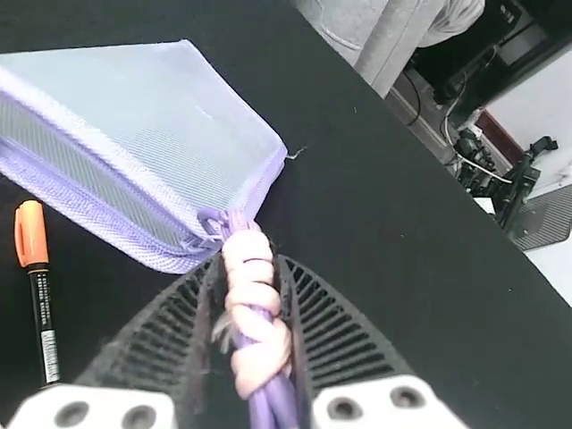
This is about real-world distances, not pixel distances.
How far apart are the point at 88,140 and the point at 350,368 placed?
0.473 feet

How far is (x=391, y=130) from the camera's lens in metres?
0.392

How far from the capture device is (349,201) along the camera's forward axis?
346 millimetres

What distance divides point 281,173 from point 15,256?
0.192m

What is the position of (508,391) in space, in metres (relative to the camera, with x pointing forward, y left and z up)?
(0.334, -0.187, -0.150)

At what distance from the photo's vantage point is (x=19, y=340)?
9.14 inches

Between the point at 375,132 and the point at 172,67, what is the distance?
0.628 feet

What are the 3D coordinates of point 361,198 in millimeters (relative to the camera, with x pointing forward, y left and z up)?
(351, -70, 9)

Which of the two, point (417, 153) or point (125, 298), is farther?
point (417, 153)

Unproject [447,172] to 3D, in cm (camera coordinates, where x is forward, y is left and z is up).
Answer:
(39.8, -16.3, 3.5)

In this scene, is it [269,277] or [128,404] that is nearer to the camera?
[128,404]

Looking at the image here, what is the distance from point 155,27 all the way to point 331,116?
16.7 centimetres

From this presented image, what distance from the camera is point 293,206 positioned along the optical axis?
32.6 centimetres

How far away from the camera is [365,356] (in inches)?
3.55

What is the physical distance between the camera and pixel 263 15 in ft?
1.254

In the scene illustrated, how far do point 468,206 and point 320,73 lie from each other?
19.1 cm

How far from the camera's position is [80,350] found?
0.790ft

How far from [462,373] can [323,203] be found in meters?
0.175

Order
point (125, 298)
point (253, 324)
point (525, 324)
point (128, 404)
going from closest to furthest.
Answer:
point (128, 404), point (253, 324), point (125, 298), point (525, 324)

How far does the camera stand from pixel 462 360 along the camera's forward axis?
1.084ft

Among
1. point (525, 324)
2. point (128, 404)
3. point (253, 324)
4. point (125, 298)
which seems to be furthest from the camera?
point (525, 324)

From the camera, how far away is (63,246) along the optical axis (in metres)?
0.258

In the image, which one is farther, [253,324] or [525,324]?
[525,324]
